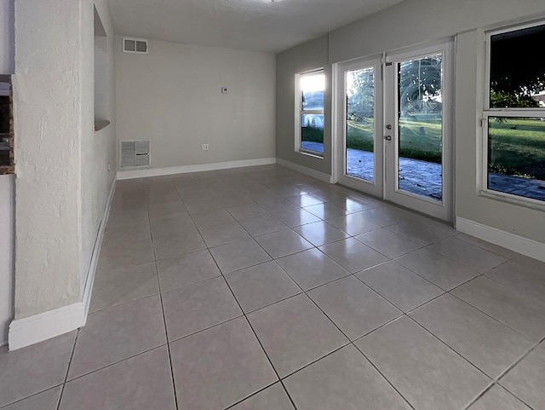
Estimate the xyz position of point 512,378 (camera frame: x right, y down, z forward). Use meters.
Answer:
(1.08, 0.78, 1.35)

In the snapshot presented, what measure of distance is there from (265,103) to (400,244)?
4.86m

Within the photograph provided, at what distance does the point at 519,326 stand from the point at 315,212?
2274mm

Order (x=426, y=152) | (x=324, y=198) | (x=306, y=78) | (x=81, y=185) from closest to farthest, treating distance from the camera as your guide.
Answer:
(x=81, y=185), (x=426, y=152), (x=324, y=198), (x=306, y=78)

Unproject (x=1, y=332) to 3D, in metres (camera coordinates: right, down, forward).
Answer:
(-1.39, 0.65, 1.54)

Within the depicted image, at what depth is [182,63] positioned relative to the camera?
221 inches

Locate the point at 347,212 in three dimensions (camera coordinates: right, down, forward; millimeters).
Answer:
(932, 95, 3717)

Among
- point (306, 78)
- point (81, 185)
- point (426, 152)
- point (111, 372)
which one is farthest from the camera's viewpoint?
point (306, 78)

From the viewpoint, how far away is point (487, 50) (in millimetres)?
2764

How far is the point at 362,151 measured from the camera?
4.59 metres

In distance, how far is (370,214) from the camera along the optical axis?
365cm

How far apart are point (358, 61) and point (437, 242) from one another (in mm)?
2926

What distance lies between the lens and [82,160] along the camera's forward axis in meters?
1.70

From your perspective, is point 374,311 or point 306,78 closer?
point 374,311

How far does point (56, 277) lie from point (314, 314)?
1.44 meters

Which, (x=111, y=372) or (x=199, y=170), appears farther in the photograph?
(x=199, y=170)

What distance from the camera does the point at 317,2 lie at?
11.9 feet

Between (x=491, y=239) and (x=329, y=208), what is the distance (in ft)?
5.64

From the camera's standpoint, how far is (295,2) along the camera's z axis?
11.9 feet

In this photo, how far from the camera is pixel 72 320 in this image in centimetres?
166

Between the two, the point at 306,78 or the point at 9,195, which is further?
the point at 306,78

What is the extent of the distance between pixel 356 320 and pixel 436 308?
0.53 meters

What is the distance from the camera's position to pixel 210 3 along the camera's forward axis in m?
3.65
